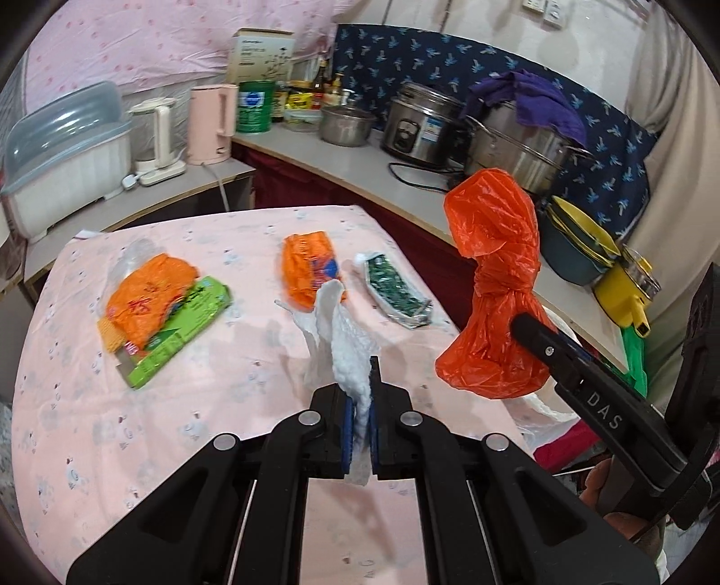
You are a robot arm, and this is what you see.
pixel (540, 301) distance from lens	45.7 centimeters.
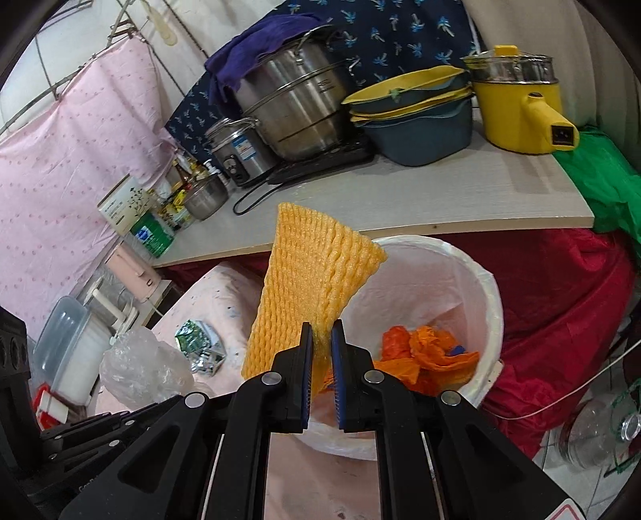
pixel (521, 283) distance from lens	35.9 centimeters.
